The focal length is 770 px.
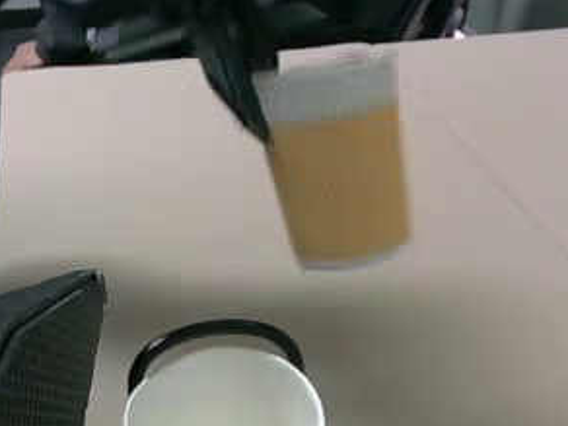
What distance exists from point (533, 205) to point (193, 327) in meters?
0.377

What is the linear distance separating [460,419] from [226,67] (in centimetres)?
22.5

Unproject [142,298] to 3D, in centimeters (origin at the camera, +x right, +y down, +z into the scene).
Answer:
(-8.9, 5.4, 48.4)

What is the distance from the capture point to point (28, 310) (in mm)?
82

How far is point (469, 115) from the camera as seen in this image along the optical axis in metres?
0.716

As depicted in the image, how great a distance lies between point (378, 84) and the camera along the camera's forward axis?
0.335m

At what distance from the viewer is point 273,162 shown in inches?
13.91

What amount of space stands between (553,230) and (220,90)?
32.6cm

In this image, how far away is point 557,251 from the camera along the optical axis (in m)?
0.543

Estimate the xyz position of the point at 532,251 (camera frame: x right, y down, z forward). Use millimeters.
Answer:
(176, 28, 542)

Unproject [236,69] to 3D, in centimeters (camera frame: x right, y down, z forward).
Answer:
(-2.1, -6.2, 33.4)

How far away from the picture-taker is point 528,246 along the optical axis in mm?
546

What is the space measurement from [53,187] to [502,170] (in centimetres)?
36.2

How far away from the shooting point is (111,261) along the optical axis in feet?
1.696

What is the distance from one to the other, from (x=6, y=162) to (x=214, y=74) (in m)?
0.337

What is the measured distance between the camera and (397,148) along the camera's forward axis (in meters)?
0.352

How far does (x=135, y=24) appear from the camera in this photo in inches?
13.71
